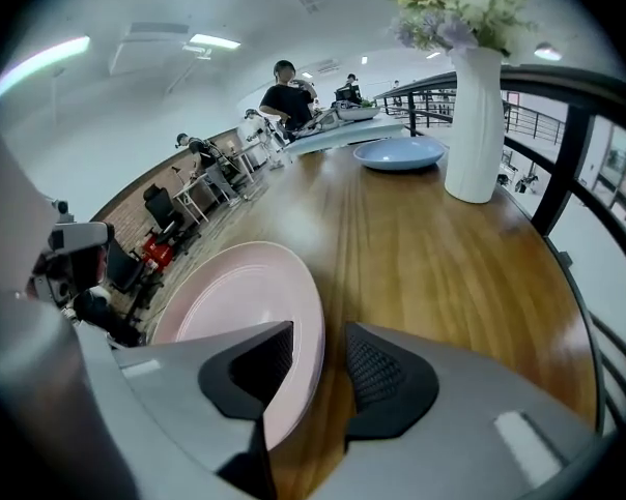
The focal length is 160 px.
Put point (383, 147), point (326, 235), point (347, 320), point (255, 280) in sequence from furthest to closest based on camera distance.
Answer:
point (383, 147) → point (326, 235) → point (255, 280) → point (347, 320)

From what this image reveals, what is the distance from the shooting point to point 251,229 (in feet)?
1.131

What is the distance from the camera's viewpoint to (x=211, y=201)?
3293 millimetres

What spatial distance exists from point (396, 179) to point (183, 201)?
361.7cm

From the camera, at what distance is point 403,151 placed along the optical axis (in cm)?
38.9

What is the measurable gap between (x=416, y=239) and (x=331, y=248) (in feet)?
0.397

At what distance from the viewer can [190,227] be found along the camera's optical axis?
2788 mm

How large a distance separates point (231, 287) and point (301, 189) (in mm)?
306

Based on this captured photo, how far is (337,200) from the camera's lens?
0.315 m

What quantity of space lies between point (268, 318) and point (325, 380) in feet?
0.271

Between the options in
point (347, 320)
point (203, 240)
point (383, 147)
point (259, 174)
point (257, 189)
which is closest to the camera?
point (347, 320)

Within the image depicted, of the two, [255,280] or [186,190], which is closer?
[255,280]

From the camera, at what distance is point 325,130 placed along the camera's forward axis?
3.497ft

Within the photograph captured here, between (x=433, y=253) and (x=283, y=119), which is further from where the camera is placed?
(x=283, y=119)

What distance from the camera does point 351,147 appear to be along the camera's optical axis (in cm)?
58.0

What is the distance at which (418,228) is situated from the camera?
0.201 meters

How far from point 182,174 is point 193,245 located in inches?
66.25

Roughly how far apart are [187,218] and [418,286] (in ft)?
12.396

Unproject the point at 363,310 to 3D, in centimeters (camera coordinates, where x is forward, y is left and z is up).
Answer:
(15.4, -5.2, -6.3)

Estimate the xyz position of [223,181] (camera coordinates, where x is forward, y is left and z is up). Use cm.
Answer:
(287.3, 188.1, 141.8)

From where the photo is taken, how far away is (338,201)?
1.018 feet

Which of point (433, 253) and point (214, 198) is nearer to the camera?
point (433, 253)

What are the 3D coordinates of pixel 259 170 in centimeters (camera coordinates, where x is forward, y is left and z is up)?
(440.2, 166.4, 245.8)
